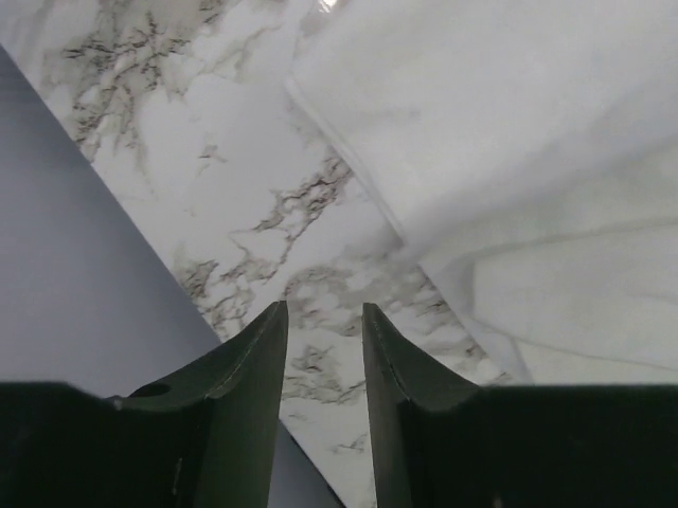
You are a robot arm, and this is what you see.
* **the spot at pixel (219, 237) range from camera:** 25 centimeters.
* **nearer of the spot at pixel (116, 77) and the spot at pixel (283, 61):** The spot at pixel (283, 61).
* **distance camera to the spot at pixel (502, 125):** 17 centimeters.
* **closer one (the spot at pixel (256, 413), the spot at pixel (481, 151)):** The spot at pixel (256, 413).
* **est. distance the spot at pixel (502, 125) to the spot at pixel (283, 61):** 10 centimeters.
